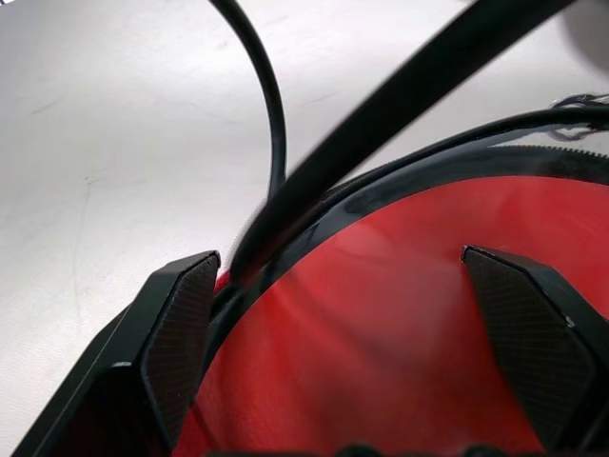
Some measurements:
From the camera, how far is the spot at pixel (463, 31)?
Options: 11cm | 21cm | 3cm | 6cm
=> 6cm
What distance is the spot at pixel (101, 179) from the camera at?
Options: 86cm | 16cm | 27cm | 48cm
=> 16cm
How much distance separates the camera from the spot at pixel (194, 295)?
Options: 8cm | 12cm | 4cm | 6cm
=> 8cm
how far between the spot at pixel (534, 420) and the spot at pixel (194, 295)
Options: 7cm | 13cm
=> 7cm
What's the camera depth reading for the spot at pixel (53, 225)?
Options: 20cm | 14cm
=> 14cm
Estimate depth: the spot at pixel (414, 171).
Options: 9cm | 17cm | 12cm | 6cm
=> 12cm
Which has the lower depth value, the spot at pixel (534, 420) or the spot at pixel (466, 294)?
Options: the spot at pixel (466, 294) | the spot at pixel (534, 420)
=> the spot at pixel (534, 420)
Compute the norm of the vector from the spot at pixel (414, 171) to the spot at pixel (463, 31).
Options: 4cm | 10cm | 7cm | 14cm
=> 7cm
